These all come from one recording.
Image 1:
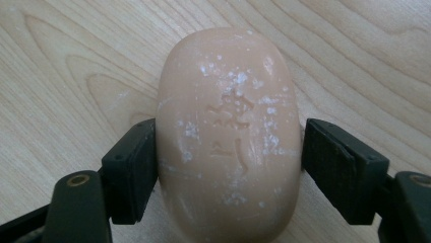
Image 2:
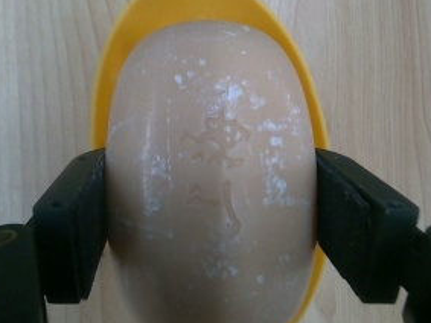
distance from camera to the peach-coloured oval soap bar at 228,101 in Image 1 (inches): 2.8
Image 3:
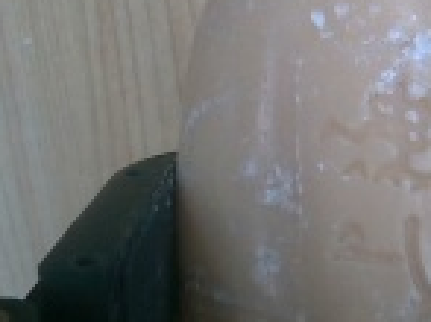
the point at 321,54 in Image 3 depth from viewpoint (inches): 2.9
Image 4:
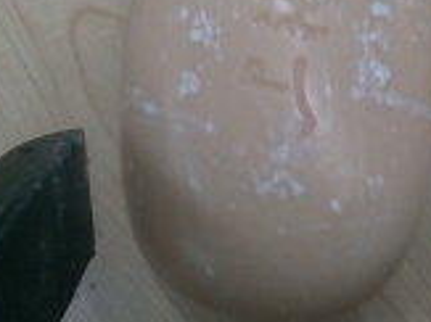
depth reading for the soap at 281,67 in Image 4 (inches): 3.7
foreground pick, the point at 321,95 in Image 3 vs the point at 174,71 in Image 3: point at 321,95 in Image 3
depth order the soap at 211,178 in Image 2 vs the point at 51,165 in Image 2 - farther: point at 51,165 in Image 2
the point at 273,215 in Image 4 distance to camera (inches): 3.7
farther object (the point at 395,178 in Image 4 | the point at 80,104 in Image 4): point at 80,104 in Image 4
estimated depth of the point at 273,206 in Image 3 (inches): 2.9
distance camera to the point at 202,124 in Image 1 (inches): 2.8
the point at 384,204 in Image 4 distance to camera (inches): 3.7
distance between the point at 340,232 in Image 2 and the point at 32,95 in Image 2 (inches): 5.8
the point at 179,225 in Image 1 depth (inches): 2.9
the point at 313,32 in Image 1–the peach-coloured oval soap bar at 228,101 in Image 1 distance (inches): 2.8
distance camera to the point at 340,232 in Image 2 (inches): 3.2
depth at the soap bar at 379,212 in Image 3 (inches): 2.7
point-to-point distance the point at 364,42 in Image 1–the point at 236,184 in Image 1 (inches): 3.9
